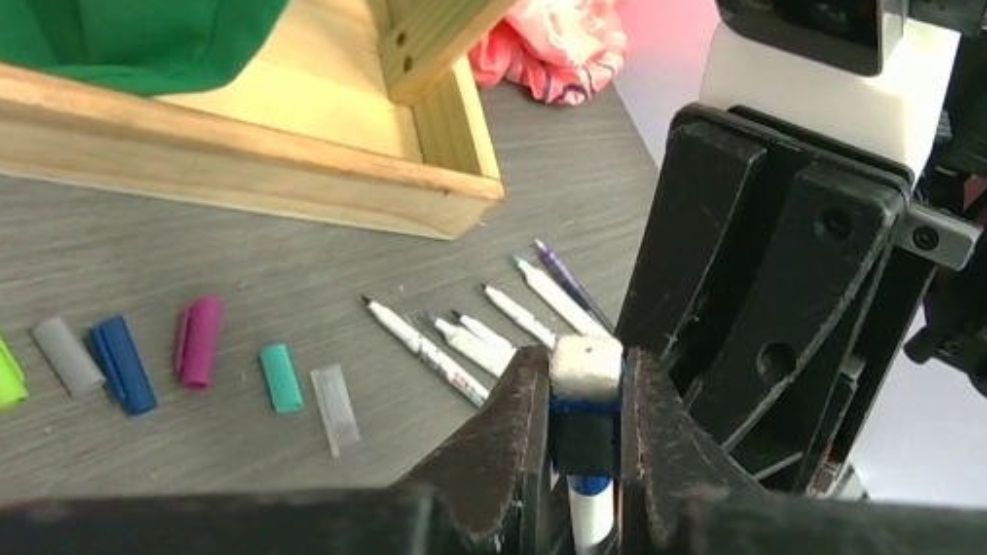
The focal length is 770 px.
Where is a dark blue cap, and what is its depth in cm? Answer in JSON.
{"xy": [111, 341], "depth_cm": 30.2}
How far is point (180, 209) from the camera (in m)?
0.36
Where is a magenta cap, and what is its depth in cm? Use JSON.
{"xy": [203, 318], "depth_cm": 33.5}
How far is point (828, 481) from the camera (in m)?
0.21
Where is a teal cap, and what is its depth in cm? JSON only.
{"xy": [275, 361], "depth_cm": 35.4}
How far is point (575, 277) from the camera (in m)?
0.57
